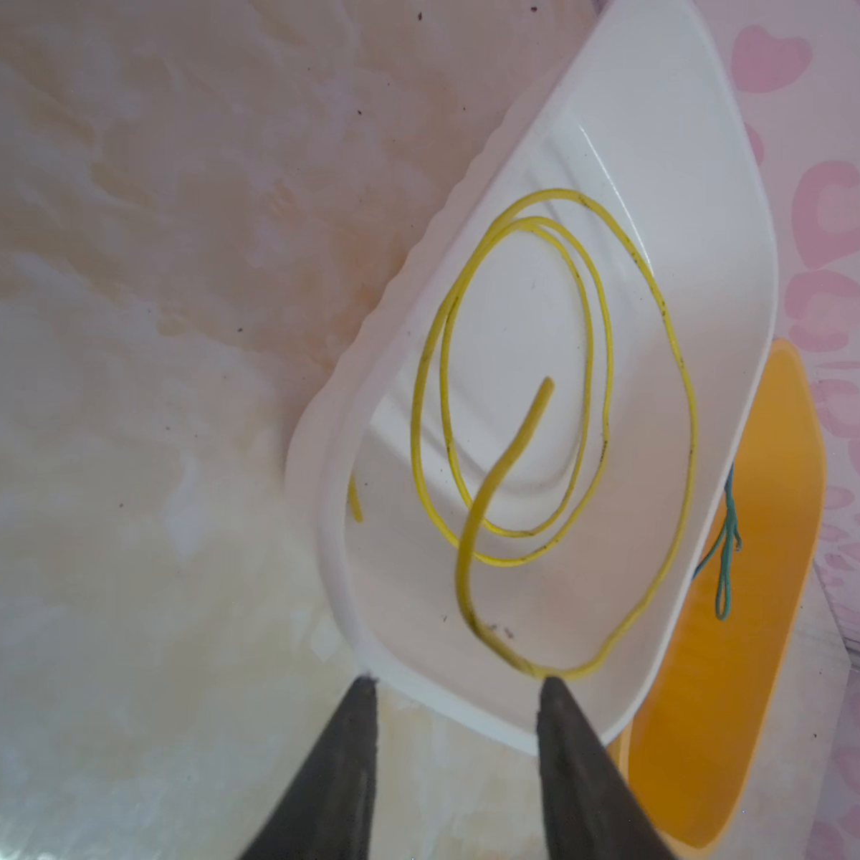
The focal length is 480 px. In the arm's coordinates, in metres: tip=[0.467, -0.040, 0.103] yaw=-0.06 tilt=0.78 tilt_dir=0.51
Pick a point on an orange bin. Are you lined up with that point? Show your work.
Orange bin: pixel (685, 747)
Where the gripper would land if lowered straight down: (378, 652)
Gap right in the image: about 0.232 m
Gap up in the image: about -0.145 m
Image right, in the arm's axes = (cos(yaw), sin(yaw)) = (cos(-0.06), sin(-0.06)) = (0.998, -0.060)
Image up, in the arm's axes = (-sin(yaw), cos(yaw)) = (0.060, 0.998)
Move = gap right * image right + gap up * image up = 0.232 * (0.998, -0.060) + (-0.145) * (0.060, 0.998) = (0.223, -0.159) m
New position = tip + move = (0.467, -0.040) + (0.223, -0.159) = (0.690, -0.199) m
Distance to move = sqrt(0.223^2 + (-0.159)^2) = 0.274 m
Lined up (within 0.02 m)? 0.274 >= 0.02, so no
